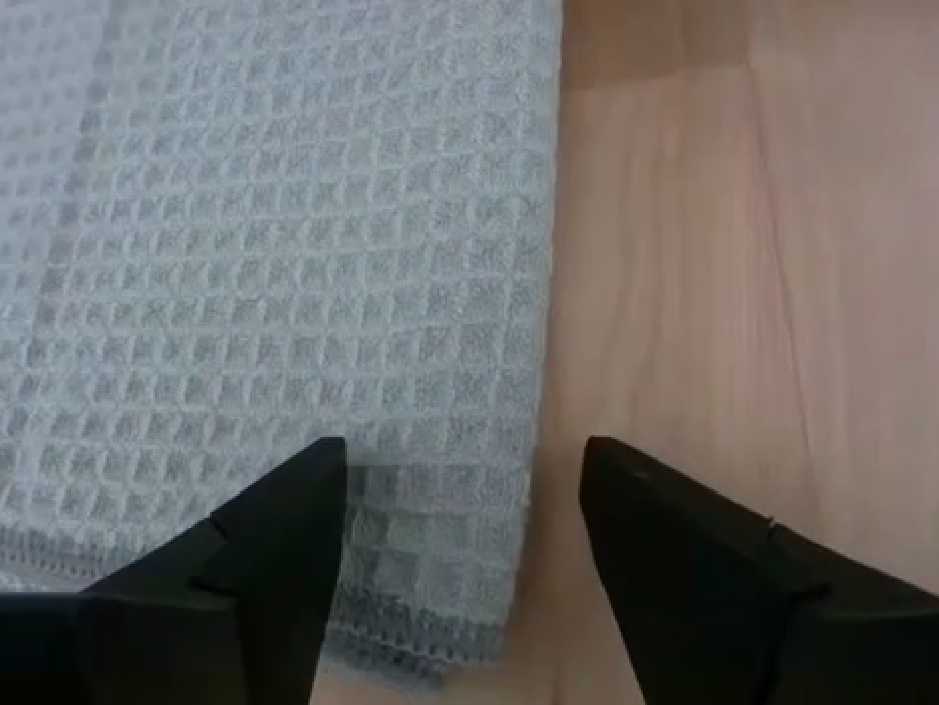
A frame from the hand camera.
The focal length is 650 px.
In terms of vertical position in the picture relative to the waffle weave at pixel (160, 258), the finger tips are further down.
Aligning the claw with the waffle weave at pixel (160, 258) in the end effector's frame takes 6.0 centimetres left and 3.0 centimetres up.
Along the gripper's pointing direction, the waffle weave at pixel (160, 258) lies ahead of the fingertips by 3.5 centimetres.
